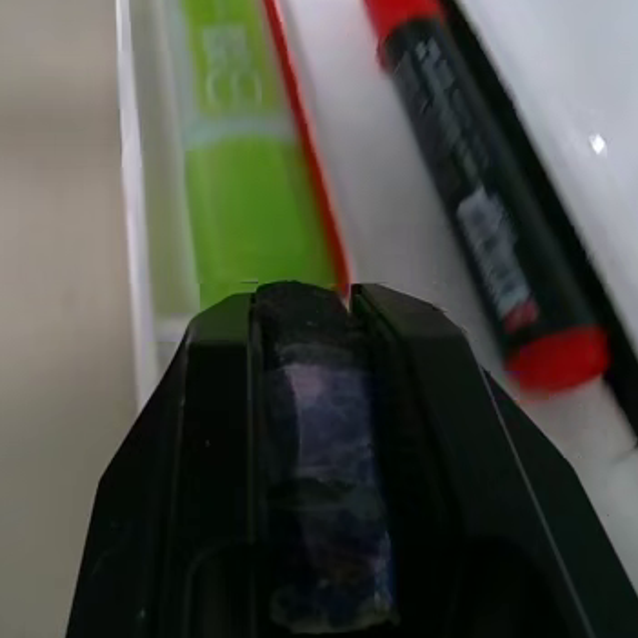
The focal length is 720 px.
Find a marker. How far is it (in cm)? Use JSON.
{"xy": [555, 349], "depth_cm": 12.9}
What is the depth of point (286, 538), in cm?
6.5
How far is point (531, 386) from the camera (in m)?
0.136
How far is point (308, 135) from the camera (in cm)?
16.2
